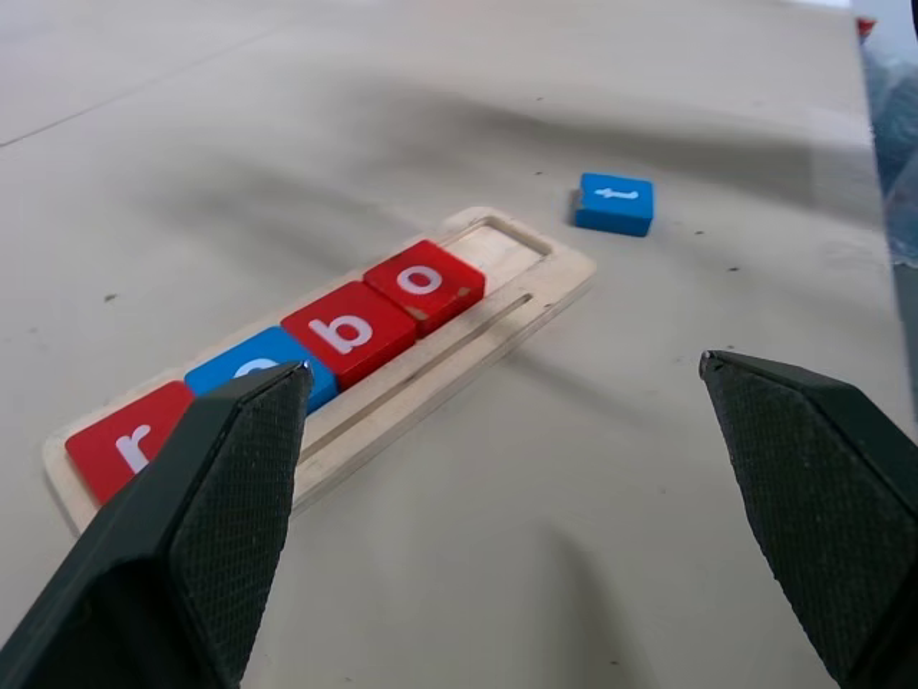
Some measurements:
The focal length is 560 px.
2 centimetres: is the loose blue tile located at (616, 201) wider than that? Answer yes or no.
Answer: yes
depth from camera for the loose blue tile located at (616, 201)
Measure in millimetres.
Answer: 236 millimetres
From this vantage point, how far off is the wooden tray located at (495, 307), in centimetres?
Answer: 19.5 centimetres
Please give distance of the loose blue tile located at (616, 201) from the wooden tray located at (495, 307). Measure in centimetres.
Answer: 8.2 centimetres
